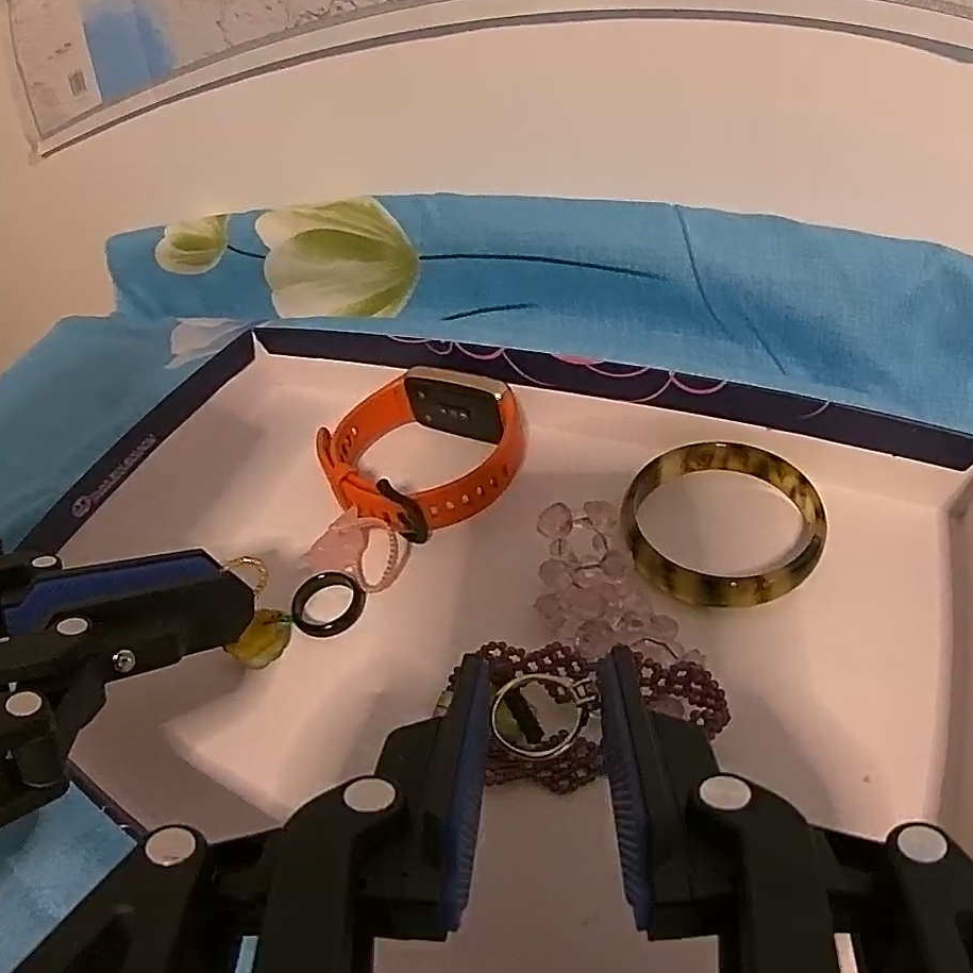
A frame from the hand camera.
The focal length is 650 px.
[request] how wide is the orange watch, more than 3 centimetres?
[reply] yes
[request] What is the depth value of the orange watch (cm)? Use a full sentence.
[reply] The distance between the lens and the orange watch is 22.3 centimetres.
